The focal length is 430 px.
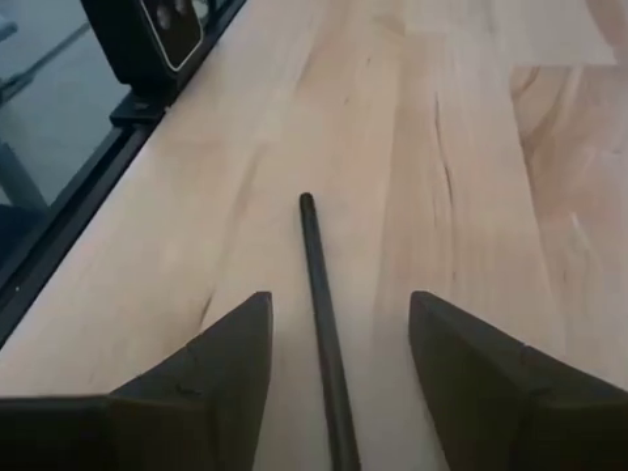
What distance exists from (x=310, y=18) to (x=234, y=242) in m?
0.159

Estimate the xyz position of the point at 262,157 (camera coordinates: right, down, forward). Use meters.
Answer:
(-0.019, -0.029, 0.159)

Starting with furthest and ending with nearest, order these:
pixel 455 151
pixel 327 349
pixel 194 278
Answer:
pixel 455 151
pixel 194 278
pixel 327 349

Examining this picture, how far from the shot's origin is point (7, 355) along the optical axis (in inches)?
4.47

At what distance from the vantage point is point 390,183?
5.62 inches

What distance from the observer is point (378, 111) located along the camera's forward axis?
0.170m

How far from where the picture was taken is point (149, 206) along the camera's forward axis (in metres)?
0.148

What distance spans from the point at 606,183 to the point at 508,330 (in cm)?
6.4

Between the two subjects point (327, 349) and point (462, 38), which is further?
point (462, 38)

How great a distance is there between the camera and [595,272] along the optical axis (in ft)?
0.369

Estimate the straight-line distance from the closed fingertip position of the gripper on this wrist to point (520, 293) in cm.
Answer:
4.5

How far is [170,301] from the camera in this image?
0.121m

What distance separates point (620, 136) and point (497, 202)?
5.5cm

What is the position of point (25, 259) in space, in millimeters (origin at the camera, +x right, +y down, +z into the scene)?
(-94, 8, 135)

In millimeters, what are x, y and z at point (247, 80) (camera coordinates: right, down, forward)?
(-31, -72, 197)

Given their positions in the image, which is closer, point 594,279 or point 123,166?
point 594,279

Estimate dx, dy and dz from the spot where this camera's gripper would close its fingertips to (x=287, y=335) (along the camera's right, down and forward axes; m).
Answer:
(-0.015, 0.007, 0.001)

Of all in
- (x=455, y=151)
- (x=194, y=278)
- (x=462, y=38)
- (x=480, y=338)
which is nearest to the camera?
(x=480, y=338)

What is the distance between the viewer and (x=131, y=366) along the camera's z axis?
0.355 ft

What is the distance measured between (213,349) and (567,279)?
0.307 ft

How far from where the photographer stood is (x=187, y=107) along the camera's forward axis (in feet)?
0.612

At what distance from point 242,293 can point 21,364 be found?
62 millimetres

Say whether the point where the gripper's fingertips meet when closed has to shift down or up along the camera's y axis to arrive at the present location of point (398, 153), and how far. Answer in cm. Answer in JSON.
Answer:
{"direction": "up", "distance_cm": 4.8}

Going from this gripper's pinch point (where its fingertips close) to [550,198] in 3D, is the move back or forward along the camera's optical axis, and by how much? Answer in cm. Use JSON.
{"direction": "forward", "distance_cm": 2.1}

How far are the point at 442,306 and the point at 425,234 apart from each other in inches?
1.40

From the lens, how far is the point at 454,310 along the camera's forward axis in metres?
0.093

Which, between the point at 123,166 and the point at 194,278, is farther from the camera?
the point at 123,166
